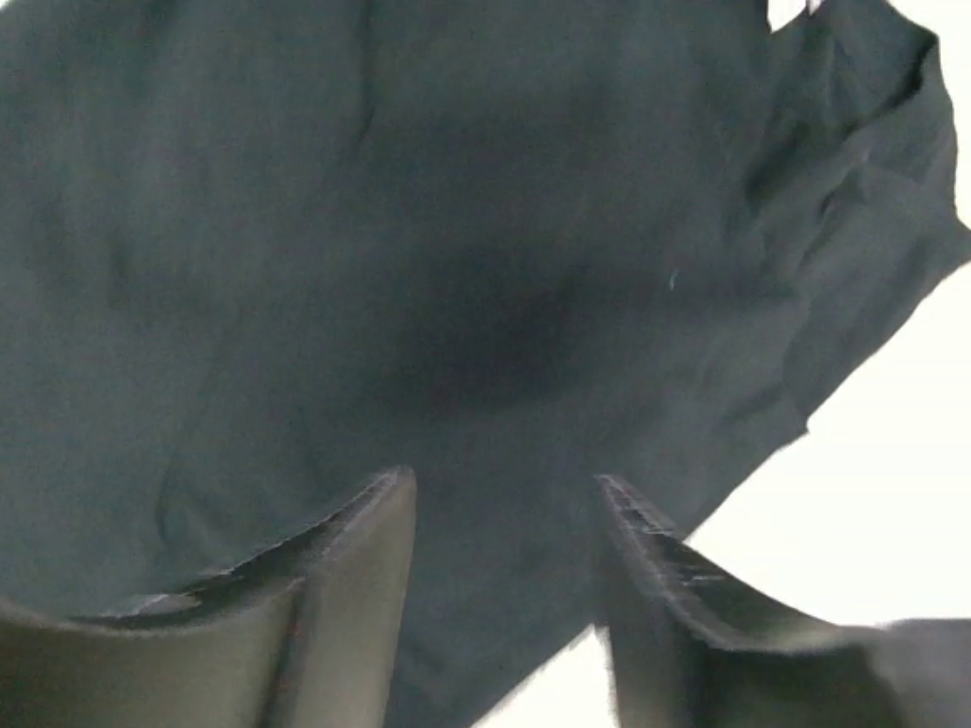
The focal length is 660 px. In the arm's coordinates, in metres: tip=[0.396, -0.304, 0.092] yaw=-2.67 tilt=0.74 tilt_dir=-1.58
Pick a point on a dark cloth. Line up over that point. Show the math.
Dark cloth: pixel (515, 249)
Going straight down, the gripper lands at: (420, 412)
Error right in the picture ≈ 0.033 m
Error up in the picture ≈ 0.053 m
Picture right, in the arm's axes = (cos(yaw), sin(yaw)) = (cos(-2.67), sin(-2.67)) = (-0.891, -0.454)
Picture up, in the arm's axes = (-sin(yaw), cos(yaw)) = (0.454, -0.891)
Move = error right × picture right + error up × picture up = 0.033 × (-0.891, -0.454) + 0.053 × (0.454, -0.891) = (-0.005, -0.062) m
Target = tip + move = (0.396, -0.304) + (-0.005, -0.062) = (0.391, -0.366) m
Distance to move = √((-0.005)² + (-0.062)²) = 0.062 m
Lined up before the move (within 0.02 m)? 0.062 ≥ 0.02, so no
